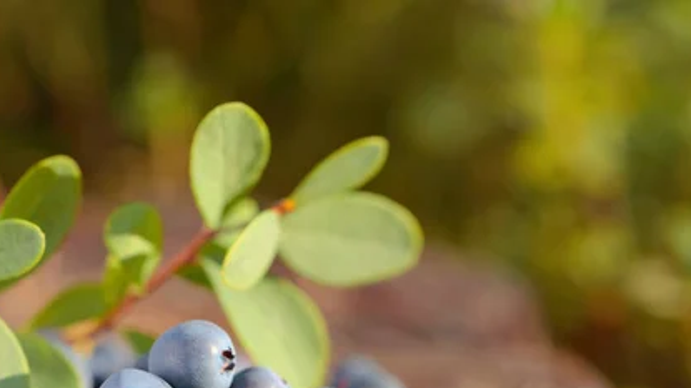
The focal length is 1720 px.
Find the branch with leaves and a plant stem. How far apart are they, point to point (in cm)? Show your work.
Branch with leaves: at (134, 268), depth ≈ 20.2 cm
Plant stem: at (147, 292), depth ≈ 20.8 cm
Gap in the image plane ≈ 0.3 cm
Depth gap = 20.8 - 20.2 = 0.6 cm
Distance = sqrt(gap in the image plane^2 + depth gap^2) = sqrt(0.3^2 + 0.6^2) = 0.7 cm
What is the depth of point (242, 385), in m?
0.18
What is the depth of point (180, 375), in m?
0.18
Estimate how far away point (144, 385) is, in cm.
17.4
